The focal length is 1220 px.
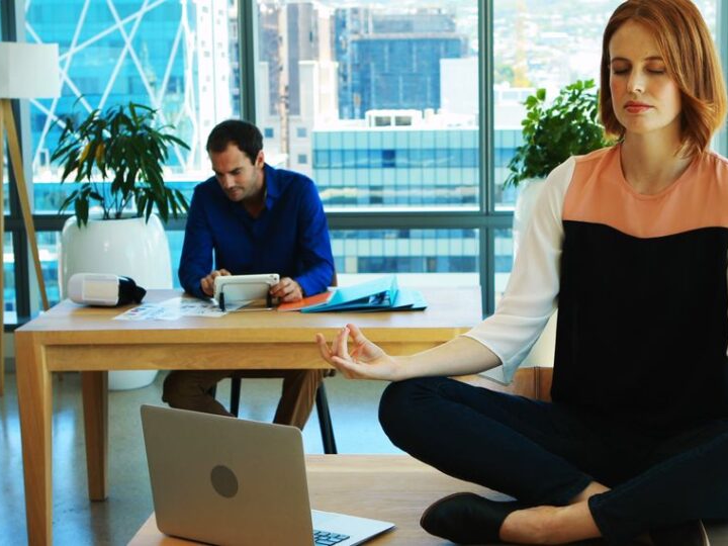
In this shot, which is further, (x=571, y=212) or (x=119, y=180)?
(x=119, y=180)

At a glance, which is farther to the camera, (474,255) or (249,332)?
(474,255)

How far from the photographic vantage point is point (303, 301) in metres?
3.36

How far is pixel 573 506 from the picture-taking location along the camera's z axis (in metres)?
1.88

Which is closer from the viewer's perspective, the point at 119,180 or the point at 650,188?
the point at 650,188

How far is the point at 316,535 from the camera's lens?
1928 millimetres

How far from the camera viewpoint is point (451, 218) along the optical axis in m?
5.59

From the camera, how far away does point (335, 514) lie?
2048mm

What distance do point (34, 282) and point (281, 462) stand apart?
427cm

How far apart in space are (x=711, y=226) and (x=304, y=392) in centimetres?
165

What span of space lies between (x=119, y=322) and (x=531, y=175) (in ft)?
7.02

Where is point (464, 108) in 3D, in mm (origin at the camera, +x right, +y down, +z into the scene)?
(461, -753, 5555)

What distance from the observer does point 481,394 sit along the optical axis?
2153mm

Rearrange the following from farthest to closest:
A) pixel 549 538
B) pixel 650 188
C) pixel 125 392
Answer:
pixel 125 392 > pixel 650 188 > pixel 549 538

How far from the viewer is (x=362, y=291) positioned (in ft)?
10.8

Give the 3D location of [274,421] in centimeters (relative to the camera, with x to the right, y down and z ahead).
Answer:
(-26, 44, 361)

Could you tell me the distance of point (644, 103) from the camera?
2.16m

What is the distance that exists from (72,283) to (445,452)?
171 centimetres

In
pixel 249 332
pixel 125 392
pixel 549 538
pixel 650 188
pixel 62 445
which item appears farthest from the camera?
pixel 125 392

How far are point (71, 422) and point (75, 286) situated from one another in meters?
1.48

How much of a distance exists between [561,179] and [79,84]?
12.3 ft

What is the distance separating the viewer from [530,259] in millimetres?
2317

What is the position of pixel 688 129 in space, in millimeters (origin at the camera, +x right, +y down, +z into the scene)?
(604, -267, 2241)
